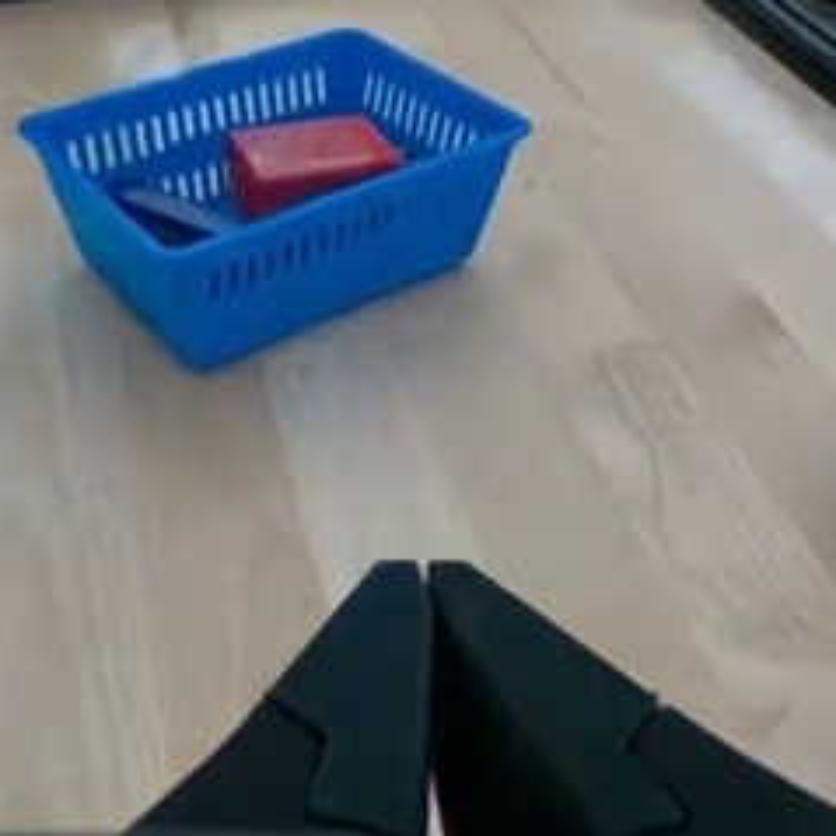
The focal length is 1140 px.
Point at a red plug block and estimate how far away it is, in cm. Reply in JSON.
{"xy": [299, 159], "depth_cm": 40.3}
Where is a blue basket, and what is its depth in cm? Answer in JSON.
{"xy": [239, 288], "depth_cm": 36.6}
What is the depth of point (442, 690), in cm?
8.5
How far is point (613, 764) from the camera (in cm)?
6.5
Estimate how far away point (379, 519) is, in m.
0.33
